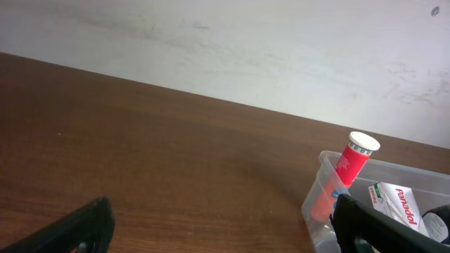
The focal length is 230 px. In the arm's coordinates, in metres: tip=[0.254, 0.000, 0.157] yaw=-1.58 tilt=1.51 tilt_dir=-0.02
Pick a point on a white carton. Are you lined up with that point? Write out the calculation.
White carton: pixel (391, 196)
Going straight down, the gripper lands: below the picture
Offset right in the picture ~ 0.256 m
Offset up in the picture ~ 0.153 m
Picture right, in the arm's axes = (cos(yaw), sin(yaw)) = (cos(-1.58), sin(-1.58)) = (-0.009, -1.000)
Picture up, in the arm's axes = (-sin(yaw), cos(yaw)) = (1.000, -0.009)
Move = offset right * picture right + offset up * picture up = 0.256 * (-0.009, -1.000) + 0.153 * (1.000, -0.009) = (0.151, -0.257) m
Target = tip + move = (0.254, 0.000) + (0.151, -0.257) = (0.405, -0.257) m
Length of the move = sqrt(0.151**2 + (-0.257)**2) = 0.298 m
Lined up (within 0.02 m)? 0.298 >= 0.02, so no
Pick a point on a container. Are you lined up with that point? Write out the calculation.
Container: pixel (429, 183)
Going straight down, the gripper lands: below the picture
Offset right in the picture ~ 0.330 m
Offset up in the picture ~ 0.183 m
Picture right, in the arm's axes = (cos(yaw), sin(yaw)) = (cos(-1.58), sin(-1.58)) = (-0.009, -1.000)
Picture up, in the arm's axes = (-sin(yaw), cos(yaw)) = (1.000, -0.009)
Move = offset right * picture right + offset up * picture up = 0.330 * (-0.009, -1.000) + 0.183 * (1.000, -0.009) = (0.180, -0.332) m
Target = tip + move = (0.254, 0.000) + (0.180, -0.332) = (0.434, -0.332) m
Length of the move = sqrt(0.180**2 + (-0.332)**2) = 0.378 m
Lined up (within 0.02 m)? 0.378 >= 0.02, so no
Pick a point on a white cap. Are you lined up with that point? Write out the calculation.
White cap: pixel (364, 141)
Going straight down, the gripper lands: below the picture
Offset right in the picture ~ 0.177 m
Offset up in the picture ~ 0.159 m
Picture right, in the arm's axes = (cos(yaw), sin(yaw)) = (cos(-1.58), sin(-1.58)) = (-0.009, -1.000)
Picture up, in the arm's axes = (-sin(yaw), cos(yaw)) = (1.000, -0.009)
Move = offset right * picture right + offset up * picture up = 0.177 * (-0.009, -1.000) + 0.159 * (1.000, -0.009) = (0.157, -0.178) m
Target = tip + move = (0.254, 0.000) + (0.157, -0.178) = (0.411, -0.178) m
Length of the move = sqrt(0.157**2 + (-0.178)**2) = 0.237 m
Lined up (within 0.02 m)? 0.237 >= 0.02, so no
